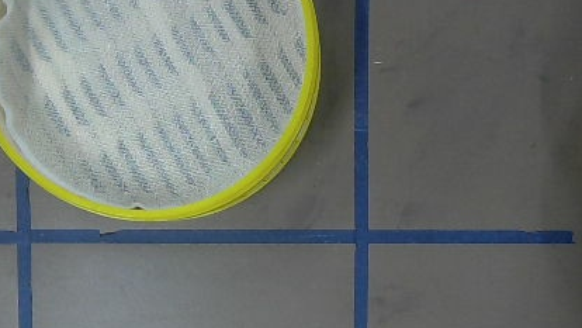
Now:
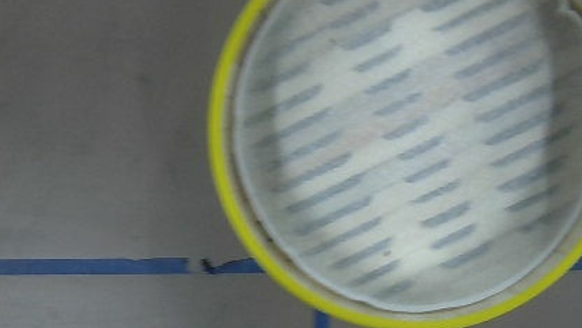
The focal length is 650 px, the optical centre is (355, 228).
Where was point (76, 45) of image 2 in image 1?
[491, 49]
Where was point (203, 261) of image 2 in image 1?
out of view
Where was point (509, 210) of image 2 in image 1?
out of view
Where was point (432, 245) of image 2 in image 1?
out of view
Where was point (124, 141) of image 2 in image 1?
[526, 129]
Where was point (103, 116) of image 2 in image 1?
[510, 108]
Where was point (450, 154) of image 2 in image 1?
out of view
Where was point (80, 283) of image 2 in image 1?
[481, 252]
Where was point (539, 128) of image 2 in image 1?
out of view
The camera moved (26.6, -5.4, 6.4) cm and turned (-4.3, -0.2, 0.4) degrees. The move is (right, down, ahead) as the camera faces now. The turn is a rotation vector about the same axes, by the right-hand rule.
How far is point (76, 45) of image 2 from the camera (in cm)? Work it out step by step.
Match in image 1: (491, 49)
Lens distortion: small
Corrected for the turn = (491, 49) rotated by (4.3, 0.2, -0.4) degrees = (495, -6)
Shift in x = 495 - 76 = 419 px
Pixels from centre = 495 - 355 = 140 px
Depth = (focal length · move right - pixels from centre · move ahead) / shift = (650 · 26.6 - 140 · 6.4) / 419 = (17290 - 896) / 419 = 16394 / 419 = 39.1 cm
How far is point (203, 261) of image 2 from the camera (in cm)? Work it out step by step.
Match in image 1: out of view, so can't triangulate
Estimated depth ≈ 40.7 cm
